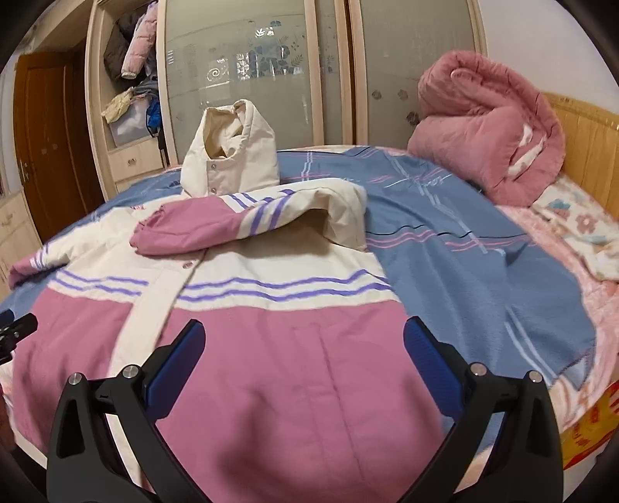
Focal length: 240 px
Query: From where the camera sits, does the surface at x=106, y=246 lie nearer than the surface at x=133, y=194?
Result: Yes
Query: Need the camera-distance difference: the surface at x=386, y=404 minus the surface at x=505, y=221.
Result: Around -23.0 cm
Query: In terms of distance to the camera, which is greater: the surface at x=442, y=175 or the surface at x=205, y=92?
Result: The surface at x=205, y=92
